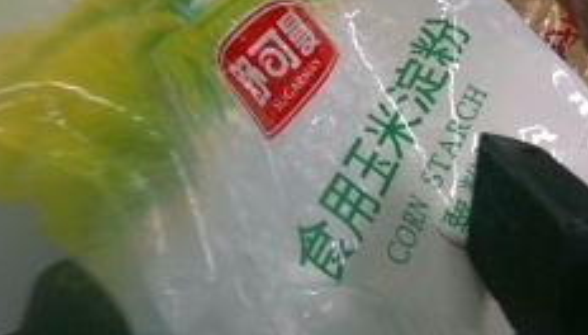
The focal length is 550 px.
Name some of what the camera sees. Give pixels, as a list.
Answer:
- printed film [343,206]

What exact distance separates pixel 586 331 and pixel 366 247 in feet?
0.119

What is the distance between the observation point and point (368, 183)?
0.313 feet

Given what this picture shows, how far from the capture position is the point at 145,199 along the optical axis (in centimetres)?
9.0

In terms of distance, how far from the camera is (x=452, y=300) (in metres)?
0.095

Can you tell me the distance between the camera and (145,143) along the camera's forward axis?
0.094 metres

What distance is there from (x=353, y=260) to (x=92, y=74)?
5.5cm

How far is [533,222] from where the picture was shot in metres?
0.079

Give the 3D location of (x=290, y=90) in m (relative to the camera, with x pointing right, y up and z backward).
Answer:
(0.000, 0.013, -0.097)

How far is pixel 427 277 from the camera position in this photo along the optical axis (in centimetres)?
9.5

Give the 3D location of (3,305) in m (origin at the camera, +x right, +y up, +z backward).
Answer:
(-0.052, -0.025, -0.101)

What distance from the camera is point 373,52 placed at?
103mm

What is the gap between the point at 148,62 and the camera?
0.098 meters

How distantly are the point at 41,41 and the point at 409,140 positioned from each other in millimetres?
68

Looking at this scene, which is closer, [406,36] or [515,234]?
[515,234]

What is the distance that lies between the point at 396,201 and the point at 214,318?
37 millimetres

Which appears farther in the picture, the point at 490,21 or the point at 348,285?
the point at 490,21
